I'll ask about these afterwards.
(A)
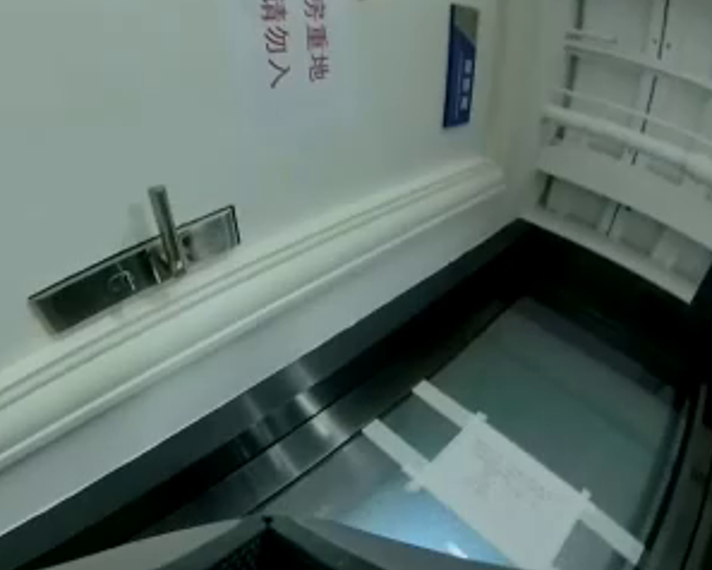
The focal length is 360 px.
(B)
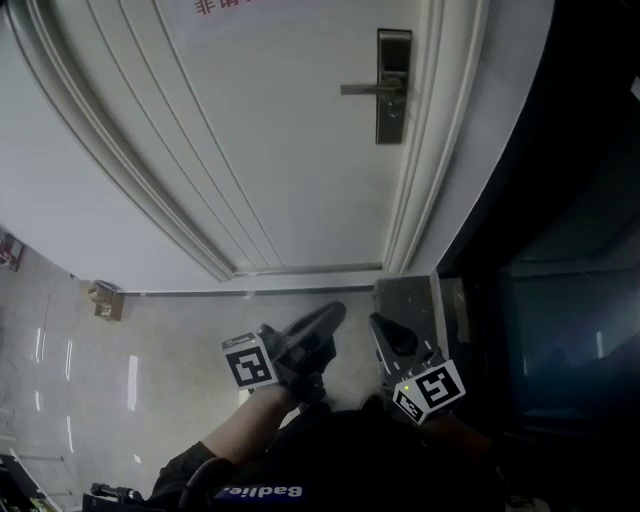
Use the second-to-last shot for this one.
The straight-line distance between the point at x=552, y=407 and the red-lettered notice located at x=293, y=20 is 1.034 metres.
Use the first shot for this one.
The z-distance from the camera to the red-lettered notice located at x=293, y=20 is 0.491 metres.
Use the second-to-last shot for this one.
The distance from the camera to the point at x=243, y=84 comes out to 0.480 metres.
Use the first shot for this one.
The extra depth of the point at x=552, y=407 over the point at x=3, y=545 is 0.585 metres.
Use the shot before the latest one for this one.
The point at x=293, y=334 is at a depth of 0.748 metres.
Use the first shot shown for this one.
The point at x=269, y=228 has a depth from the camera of 0.629 metres.
